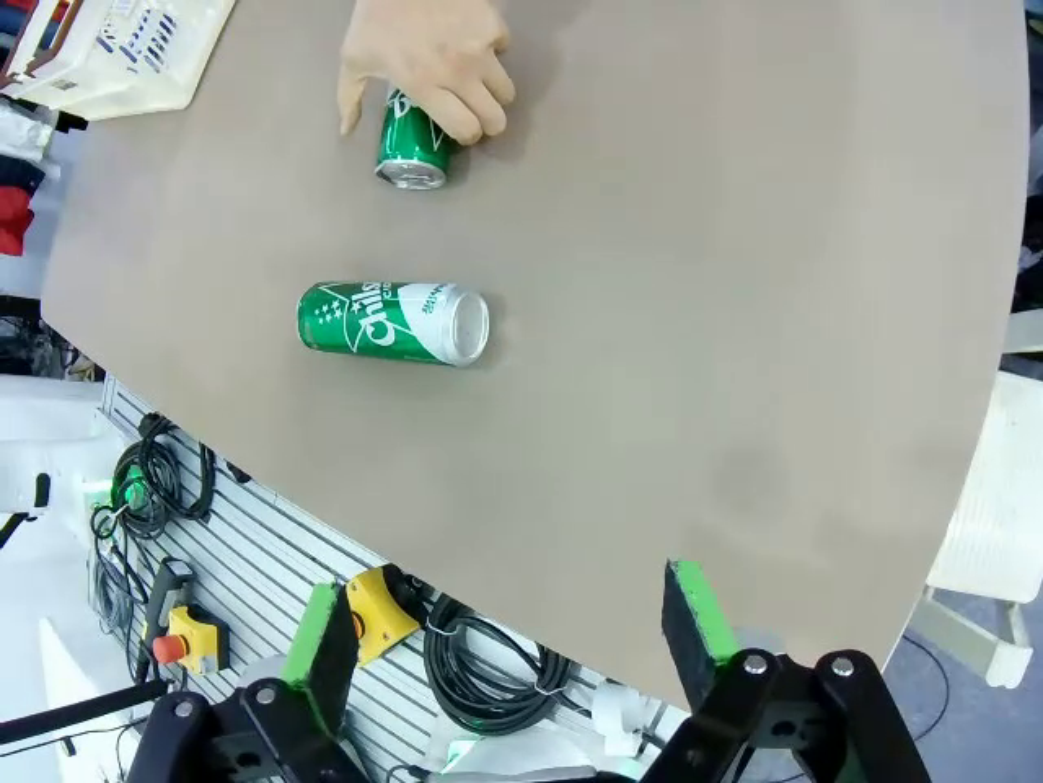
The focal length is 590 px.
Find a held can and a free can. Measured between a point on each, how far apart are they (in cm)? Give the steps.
Held can: at (409, 150), depth ~ 36.2 cm
Free can: at (393, 320), depth ~ 35.9 cm
Gap in the image plane ~ 11.6 cm
Depth gap = 36.2 - 35.9 = 0.3 cm
Total distance = sqrt(gap in the image plane**2 + depth gap**2) = sqrt(11.6**2 + 0.3**2) = 11.6 cm
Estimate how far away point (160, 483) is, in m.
0.743
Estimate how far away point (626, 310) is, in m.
0.348
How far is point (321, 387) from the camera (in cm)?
44.9
